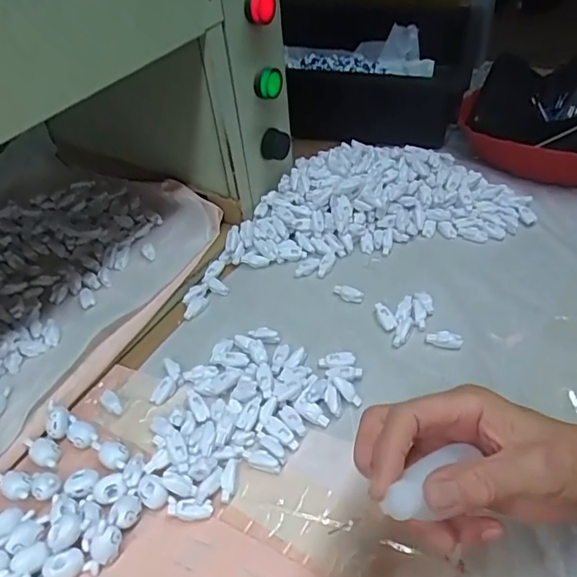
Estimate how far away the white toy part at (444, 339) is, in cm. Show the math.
Edges: (425, 336), (463, 342)
Real span ≈ 3.1 cm
Apparent span = √((463 − 425)² + (342 − 336)²) = 38 px
Focal length ≈ 510 px
Distance from the camera = focal length × real span / apparent span = 510 × 3.1 / 38 = 41.6 cm
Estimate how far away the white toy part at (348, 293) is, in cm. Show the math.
Edges: (333, 289), (363, 298)
Real span ≈ 2.9 cm
Apparent span = √((363 − 333)² + (298 − 289)²) = 31 px
Distance from the camera = focal length × real span / apparent span = 510 × 2.9 / 31 = 47.7 cm
